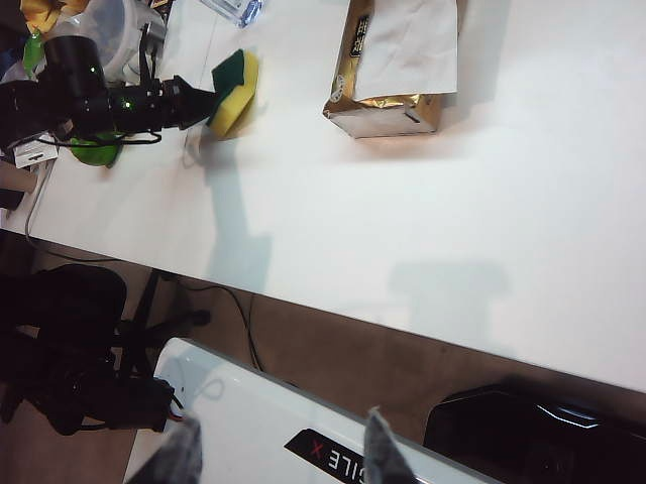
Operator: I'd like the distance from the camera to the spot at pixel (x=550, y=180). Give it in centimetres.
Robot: ~33.3 cm
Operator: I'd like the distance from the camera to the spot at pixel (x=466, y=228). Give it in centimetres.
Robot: ~36.9 cm
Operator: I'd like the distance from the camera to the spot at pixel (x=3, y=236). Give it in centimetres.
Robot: ~306.8 cm
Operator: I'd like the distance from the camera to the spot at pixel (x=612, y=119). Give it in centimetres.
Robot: ~31.4 cm
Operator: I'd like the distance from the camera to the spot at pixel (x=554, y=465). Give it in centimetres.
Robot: ~89.1 cm
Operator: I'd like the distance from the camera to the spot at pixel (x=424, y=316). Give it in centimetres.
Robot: ~37.8 cm
